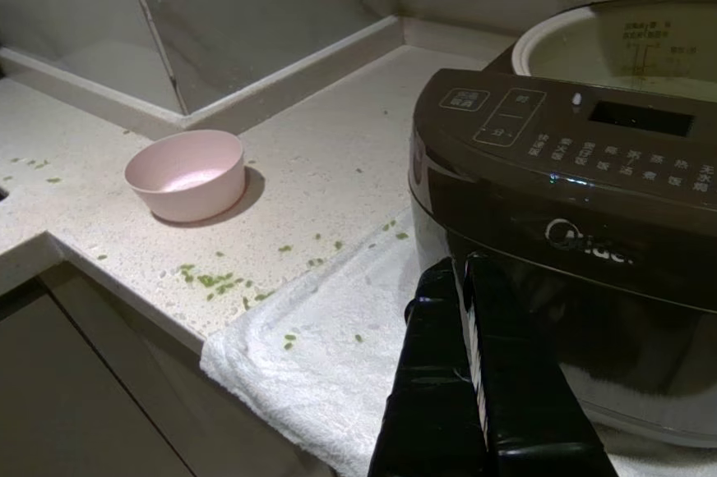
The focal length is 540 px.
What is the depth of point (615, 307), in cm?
23.1
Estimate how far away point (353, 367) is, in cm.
38.9
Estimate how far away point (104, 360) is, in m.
0.68
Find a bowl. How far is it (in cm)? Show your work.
Location: (188, 165)
Edge pixels: (129, 185), (243, 169)
Size in the image = √((243 − 129)² + (185 − 169)²) = 115 px
Physical size ≈ 12.0 cm
Depth = focal length × physical size / size in the image = 540 × 12.0 / 115 = 56.3 cm
